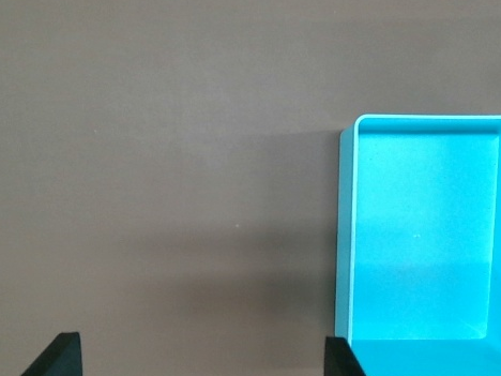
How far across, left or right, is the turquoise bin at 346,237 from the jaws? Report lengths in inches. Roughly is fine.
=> right: 6 inches
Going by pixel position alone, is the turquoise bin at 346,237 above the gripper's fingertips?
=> yes
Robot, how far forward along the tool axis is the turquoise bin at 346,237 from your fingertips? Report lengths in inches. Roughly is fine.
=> approx. 14 inches
